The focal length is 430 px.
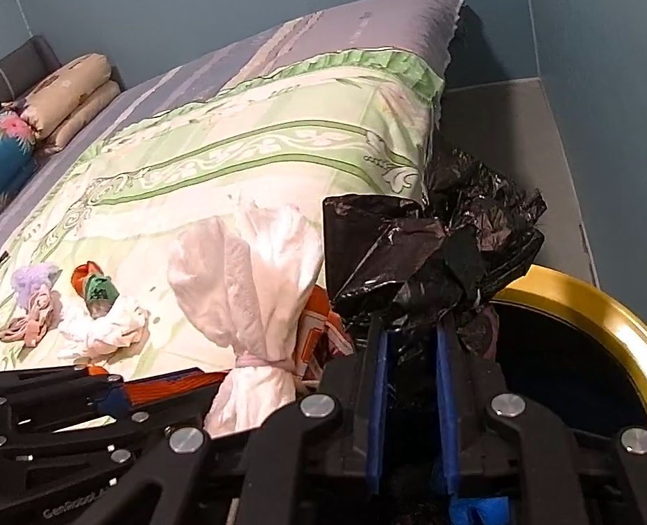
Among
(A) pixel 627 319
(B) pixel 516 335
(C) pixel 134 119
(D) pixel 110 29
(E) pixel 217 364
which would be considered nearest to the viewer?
(A) pixel 627 319

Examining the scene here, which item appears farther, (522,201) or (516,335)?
(516,335)

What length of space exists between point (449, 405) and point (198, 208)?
49.7 cm

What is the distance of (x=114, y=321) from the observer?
379 millimetres

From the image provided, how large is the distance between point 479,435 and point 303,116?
0.572 metres

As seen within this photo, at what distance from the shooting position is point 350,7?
4.494 ft

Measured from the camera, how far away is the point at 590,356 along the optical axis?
0.217 m

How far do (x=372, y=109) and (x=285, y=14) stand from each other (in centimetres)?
130.9

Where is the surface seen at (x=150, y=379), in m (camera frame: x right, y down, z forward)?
(-0.083, 0.056, 0.184)

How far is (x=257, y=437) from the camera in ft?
0.250

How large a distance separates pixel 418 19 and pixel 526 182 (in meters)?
0.550

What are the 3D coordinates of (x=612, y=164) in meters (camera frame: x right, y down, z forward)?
(0.463, -0.152, 0.561)

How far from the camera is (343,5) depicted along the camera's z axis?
4.793 ft

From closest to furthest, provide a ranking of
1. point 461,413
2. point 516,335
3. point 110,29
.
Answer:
point 461,413
point 516,335
point 110,29

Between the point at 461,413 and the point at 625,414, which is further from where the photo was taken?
the point at 625,414

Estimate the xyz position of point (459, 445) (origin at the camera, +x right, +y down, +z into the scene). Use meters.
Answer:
(0.024, 0.035, 0.072)

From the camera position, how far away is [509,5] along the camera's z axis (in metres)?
1.277

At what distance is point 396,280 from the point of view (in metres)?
0.118

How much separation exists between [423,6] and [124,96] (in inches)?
61.25

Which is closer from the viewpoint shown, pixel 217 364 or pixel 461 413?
pixel 461 413

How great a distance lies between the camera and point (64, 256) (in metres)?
0.671

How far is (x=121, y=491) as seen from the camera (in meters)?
0.063

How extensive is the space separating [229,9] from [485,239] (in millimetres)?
1914
